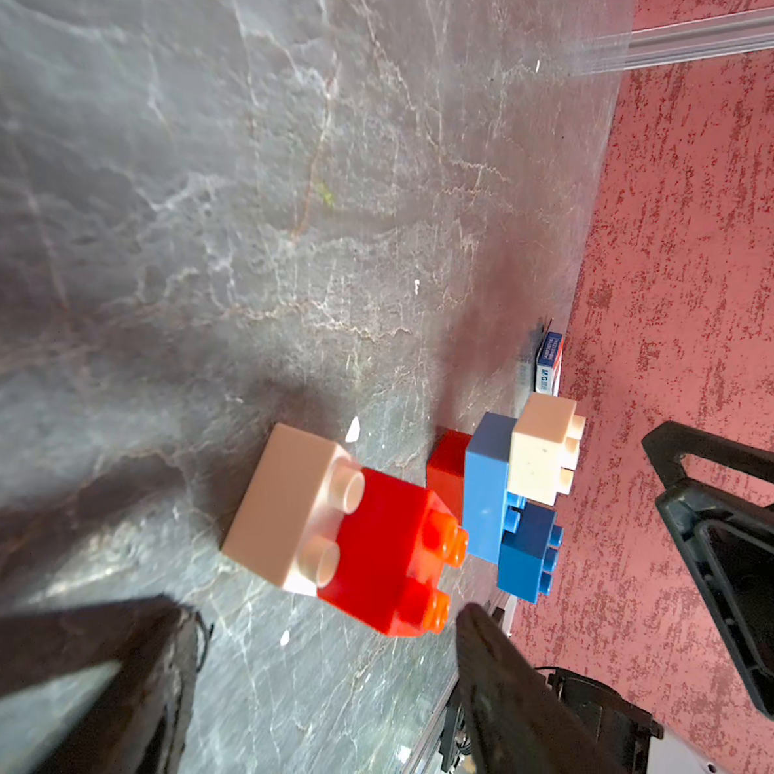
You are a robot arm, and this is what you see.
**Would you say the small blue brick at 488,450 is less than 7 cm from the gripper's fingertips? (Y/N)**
N

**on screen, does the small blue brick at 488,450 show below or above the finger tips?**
above

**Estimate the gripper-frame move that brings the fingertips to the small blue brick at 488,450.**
7.4 cm right, 2.9 cm down, 10.2 cm forward

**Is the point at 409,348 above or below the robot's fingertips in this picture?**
above

